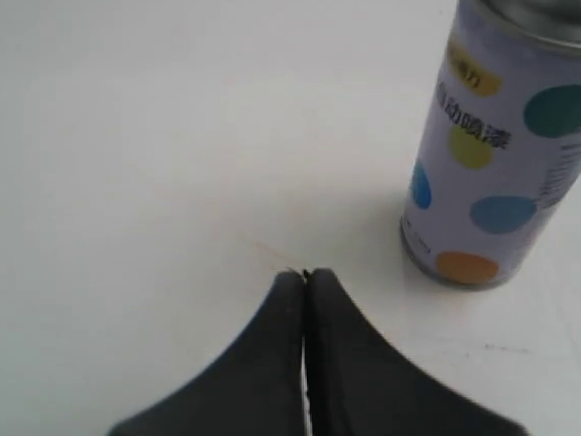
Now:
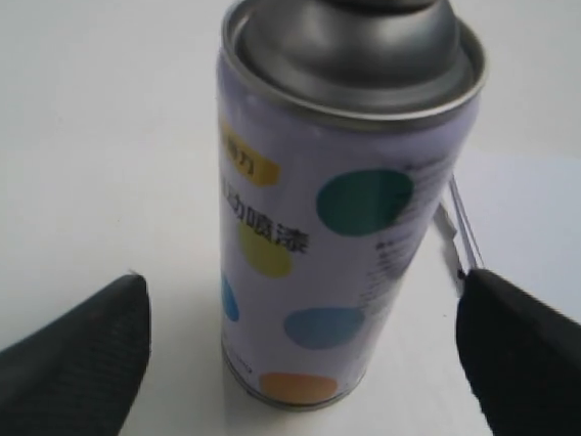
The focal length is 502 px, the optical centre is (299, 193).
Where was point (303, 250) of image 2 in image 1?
[504, 146]
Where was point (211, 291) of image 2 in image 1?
[394, 196]
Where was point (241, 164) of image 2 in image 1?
[469, 80]
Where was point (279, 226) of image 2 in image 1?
[489, 127]
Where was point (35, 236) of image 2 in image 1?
[259, 145]
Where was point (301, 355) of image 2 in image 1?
[477, 237]
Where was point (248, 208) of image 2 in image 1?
[464, 114]
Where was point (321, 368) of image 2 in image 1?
[490, 251]
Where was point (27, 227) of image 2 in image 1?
[253, 138]
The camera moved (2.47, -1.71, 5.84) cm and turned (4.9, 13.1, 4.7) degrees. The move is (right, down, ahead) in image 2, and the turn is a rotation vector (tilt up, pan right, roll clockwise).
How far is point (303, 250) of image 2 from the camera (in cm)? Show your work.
Match in image 1: (504, 146)
Lens distortion: small
Without the rotation = (504, 146) rotated by (-4.9, -13.1, -4.7) degrees = (376, 180)
Parallax in x = 376 - 303 = 73 px
Pixels from centre = 376 - 299 = 77 px
Depth = (focal length * move right - pixels from centre * move ahead) / parallax = (502 * 2.47 - 77 * 5.84) / 73 = (1239.94 - 449.68) / 73 = 790.26 / 73 = 10.8 cm
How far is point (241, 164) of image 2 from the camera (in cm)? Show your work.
Match in image 1: (469, 80)
Lens distortion: small
Without the rotation = (469, 80) rotated by (-4.9, -13.1, -4.7) degrees = (339, 121)
Parallax in x = 339 - 241 = 98 px
Pixels from centre = 339 - 299 = 40 px
Depth = (focal length * move right - pixels from centre * move ahead) / parallax = (502 * 2.47 - 40 * 5.84) / 98 = (1239.94 - 233.6) / 98 = 1006.34 / 98 = 10.3 cm
